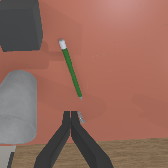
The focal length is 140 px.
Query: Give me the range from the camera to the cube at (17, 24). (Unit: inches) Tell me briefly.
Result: Roughly 5.0 inches.
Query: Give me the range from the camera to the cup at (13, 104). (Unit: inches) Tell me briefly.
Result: Roughly 5.7 inches.
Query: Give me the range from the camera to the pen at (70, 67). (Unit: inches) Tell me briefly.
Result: Roughly 8.2 inches.
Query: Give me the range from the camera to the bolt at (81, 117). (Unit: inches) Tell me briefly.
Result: Roughly 11.9 inches.
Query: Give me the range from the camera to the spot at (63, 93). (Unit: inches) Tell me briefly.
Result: Roughly 10.0 inches.
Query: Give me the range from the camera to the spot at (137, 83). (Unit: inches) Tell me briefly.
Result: Roughly 10.3 inches.
